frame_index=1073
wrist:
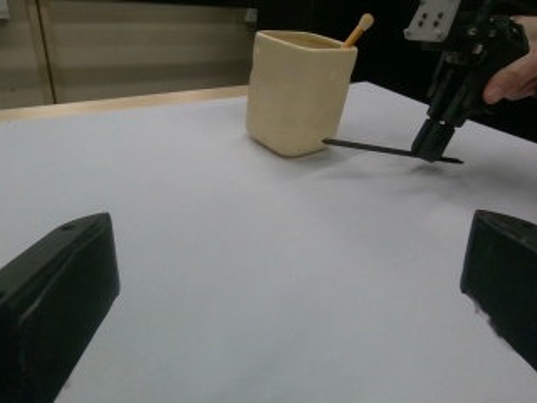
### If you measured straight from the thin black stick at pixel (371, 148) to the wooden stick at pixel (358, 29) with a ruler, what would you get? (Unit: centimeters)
12.0

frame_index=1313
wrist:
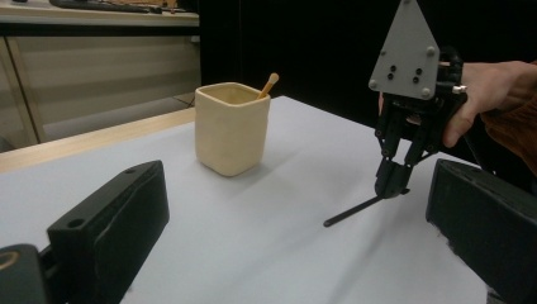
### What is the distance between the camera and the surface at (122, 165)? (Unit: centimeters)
38.2

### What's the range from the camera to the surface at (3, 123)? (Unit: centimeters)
115.9

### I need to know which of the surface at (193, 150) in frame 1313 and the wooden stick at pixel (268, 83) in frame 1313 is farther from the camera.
surface at (193, 150) in frame 1313

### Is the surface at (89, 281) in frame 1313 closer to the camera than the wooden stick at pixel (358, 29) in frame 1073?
Yes

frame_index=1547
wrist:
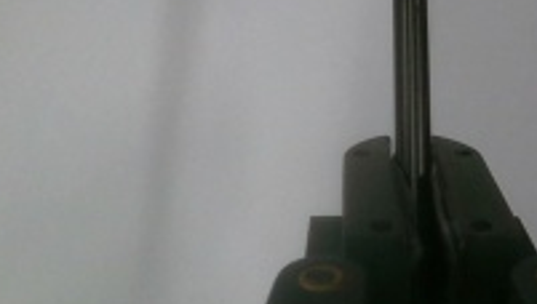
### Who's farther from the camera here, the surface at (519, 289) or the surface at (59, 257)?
surface at (59, 257)

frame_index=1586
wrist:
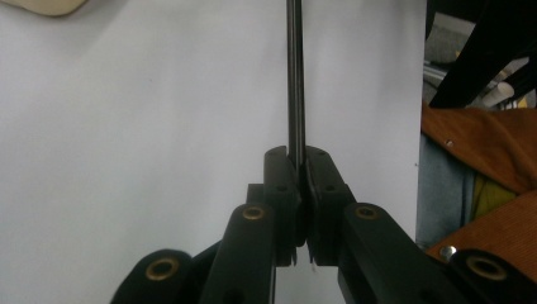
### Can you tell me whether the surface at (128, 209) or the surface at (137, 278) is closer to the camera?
surface at (137, 278)

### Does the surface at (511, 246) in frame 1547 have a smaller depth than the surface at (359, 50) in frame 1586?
Yes

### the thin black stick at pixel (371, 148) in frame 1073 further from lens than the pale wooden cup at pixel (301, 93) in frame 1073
Yes

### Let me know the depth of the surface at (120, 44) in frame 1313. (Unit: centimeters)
138.6

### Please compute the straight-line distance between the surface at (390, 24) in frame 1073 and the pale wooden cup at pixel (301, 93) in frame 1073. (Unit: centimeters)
95.4

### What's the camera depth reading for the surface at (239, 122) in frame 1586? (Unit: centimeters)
20.9

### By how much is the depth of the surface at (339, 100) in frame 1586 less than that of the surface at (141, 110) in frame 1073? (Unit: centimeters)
20.7

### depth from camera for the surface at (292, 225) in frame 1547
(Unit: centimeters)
16.7

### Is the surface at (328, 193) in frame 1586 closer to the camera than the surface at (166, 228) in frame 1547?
Yes

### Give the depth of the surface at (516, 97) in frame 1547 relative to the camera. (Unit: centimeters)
17.6

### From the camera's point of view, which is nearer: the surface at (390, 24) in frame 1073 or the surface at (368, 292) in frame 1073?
surface at (368, 292) in frame 1073

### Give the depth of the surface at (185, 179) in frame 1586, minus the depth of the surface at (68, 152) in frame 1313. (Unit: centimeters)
-23.9

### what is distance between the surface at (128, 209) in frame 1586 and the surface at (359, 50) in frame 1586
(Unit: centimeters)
24.2

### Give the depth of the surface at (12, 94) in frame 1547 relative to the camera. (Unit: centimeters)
17.4

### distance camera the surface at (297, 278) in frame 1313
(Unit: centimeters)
26.2

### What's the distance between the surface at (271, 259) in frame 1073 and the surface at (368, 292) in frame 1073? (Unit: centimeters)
6.7

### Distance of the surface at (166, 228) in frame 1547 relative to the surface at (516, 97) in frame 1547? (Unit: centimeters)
11.4

